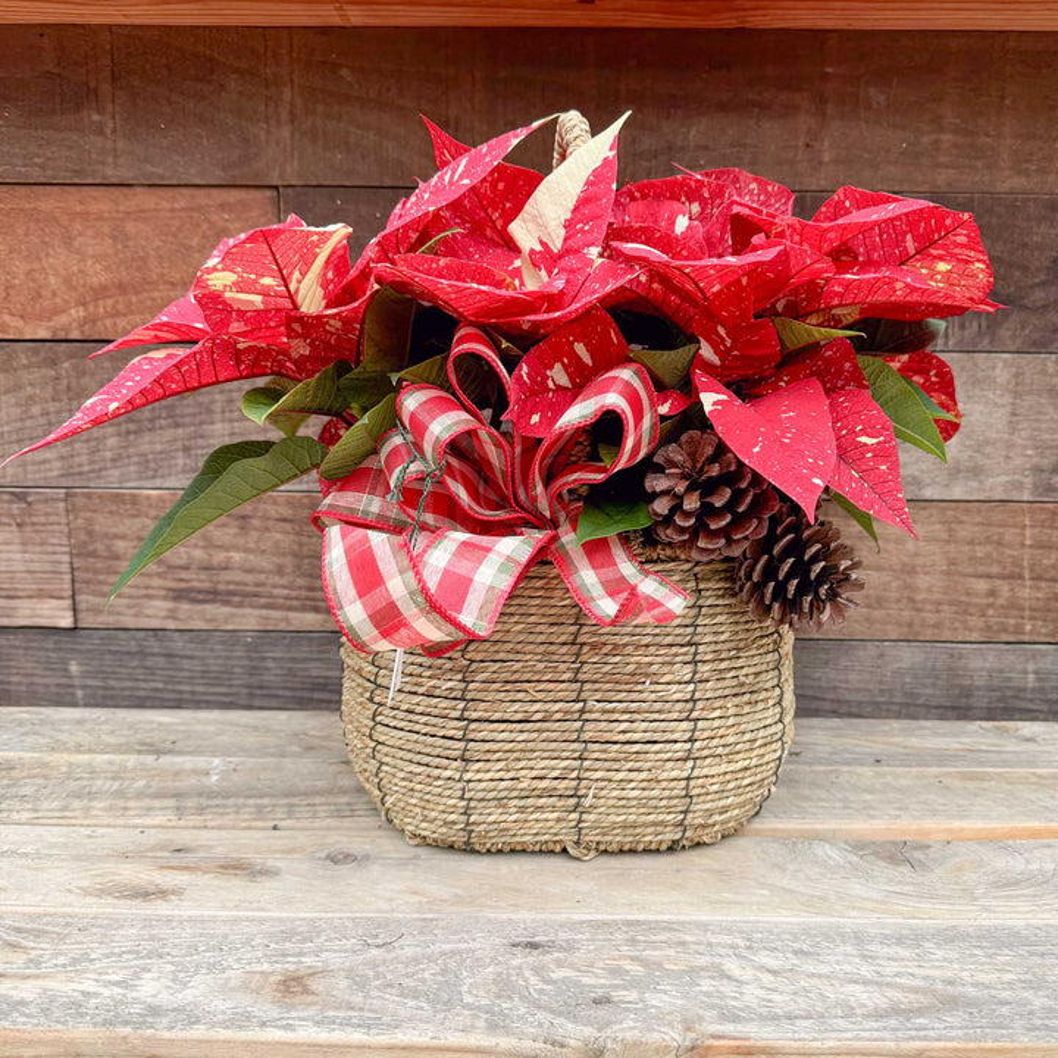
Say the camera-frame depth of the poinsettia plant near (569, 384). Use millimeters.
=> 807 mm.
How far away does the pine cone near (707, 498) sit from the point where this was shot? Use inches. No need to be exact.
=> 32 in.
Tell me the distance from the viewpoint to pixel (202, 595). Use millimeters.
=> 1144 mm.
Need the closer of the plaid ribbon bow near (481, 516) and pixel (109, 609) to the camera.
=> The plaid ribbon bow near (481, 516).
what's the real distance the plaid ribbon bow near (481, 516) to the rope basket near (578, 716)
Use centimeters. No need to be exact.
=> 13 cm.
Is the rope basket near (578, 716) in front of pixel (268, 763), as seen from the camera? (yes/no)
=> Yes.
